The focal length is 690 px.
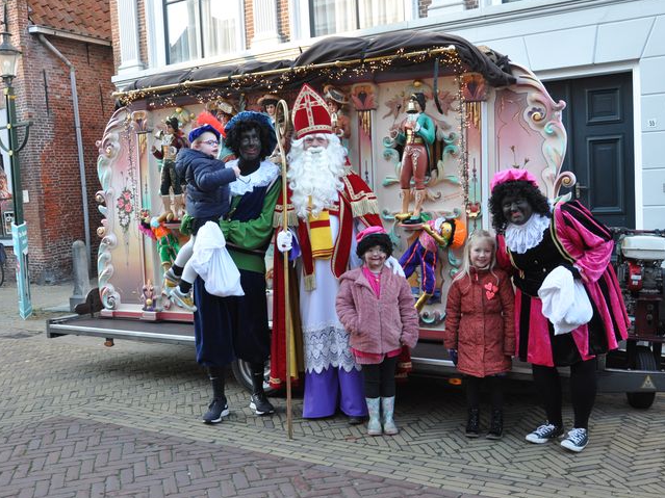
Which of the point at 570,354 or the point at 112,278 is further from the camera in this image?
the point at 112,278

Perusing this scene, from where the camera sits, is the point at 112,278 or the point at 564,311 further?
the point at 112,278

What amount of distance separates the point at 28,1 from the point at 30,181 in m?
3.83

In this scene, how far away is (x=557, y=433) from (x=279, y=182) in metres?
2.75

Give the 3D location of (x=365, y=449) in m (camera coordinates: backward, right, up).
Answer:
(-4.68, 0.23, -1.37)

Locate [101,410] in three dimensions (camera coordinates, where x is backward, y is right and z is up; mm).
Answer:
(-5923, -1961, -1372)

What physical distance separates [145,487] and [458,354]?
221 centimetres

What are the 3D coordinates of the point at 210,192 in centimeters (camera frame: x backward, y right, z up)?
(-517, -91, 42)

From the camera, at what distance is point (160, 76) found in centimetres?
664

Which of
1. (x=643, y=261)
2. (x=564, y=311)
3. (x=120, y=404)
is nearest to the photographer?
(x=564, y=311)

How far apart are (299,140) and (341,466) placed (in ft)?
8.10

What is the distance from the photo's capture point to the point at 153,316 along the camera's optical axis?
7056 mm

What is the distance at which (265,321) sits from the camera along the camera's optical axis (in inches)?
215

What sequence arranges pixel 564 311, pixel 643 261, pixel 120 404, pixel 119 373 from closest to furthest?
pixel 564 311, pixel 643 261, pixel 120 404, pixel 119 373

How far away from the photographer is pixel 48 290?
575 inches

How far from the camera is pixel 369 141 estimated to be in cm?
584

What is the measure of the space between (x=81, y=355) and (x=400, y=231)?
15.3 ft

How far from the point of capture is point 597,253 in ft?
14.1

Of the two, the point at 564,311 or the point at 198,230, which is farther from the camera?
the point at 198,230

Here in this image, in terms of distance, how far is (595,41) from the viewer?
9.16 metres

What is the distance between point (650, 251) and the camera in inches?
197

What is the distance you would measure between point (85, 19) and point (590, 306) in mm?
15210

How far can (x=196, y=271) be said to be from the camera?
5151 millimetres
